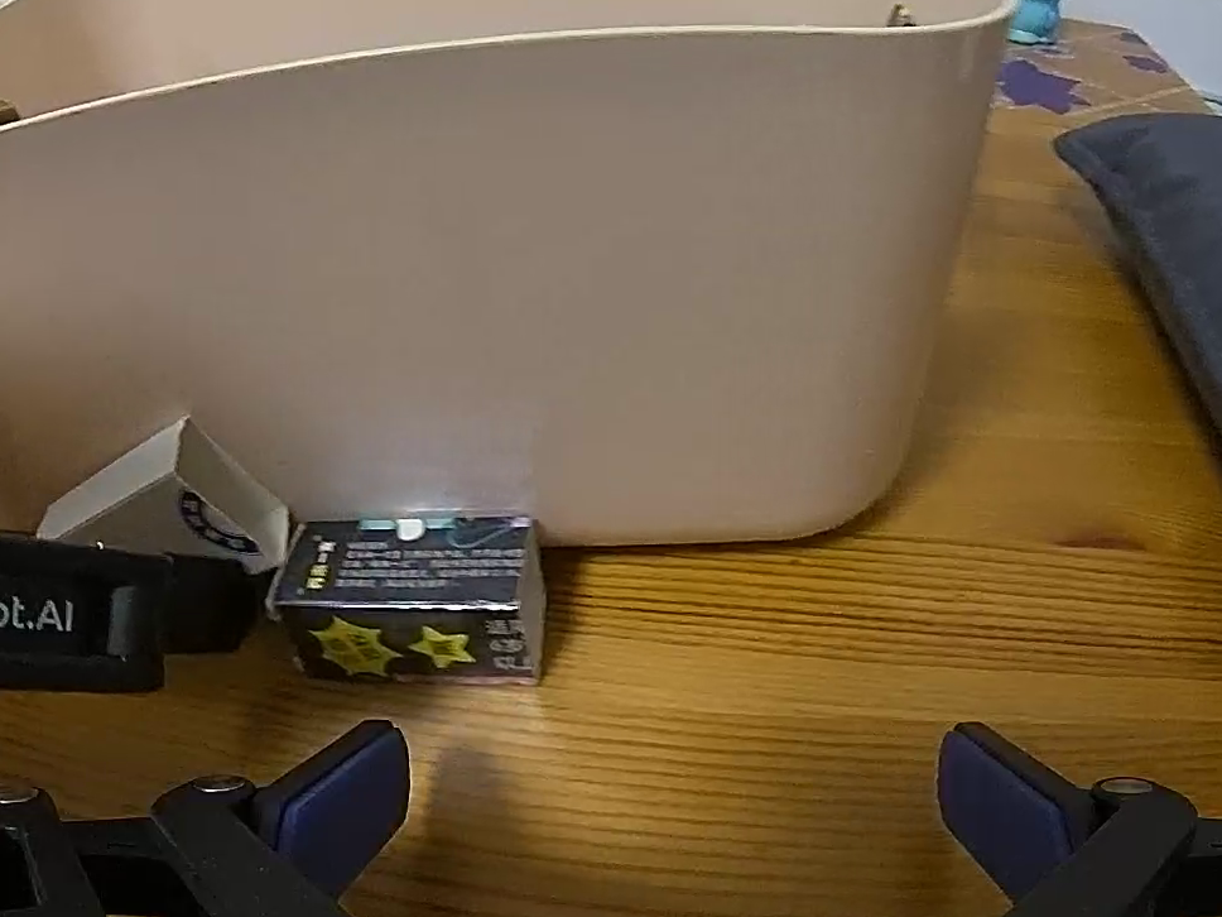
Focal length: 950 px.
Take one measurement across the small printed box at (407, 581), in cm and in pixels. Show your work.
True size ≈ 3.2 cm
Edges: (407, 518), (407, 677)
Size in the image = 677 − 518 = 159 px
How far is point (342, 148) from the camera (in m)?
0.122
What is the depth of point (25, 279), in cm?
13.6
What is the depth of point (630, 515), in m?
0.188
